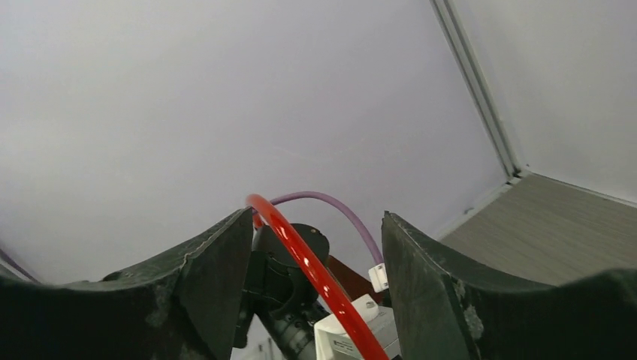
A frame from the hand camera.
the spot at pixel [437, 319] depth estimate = 3.1 in
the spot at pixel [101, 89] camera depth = 23.4 in
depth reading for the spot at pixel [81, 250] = 26.3 in
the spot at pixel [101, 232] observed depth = 26.3 in
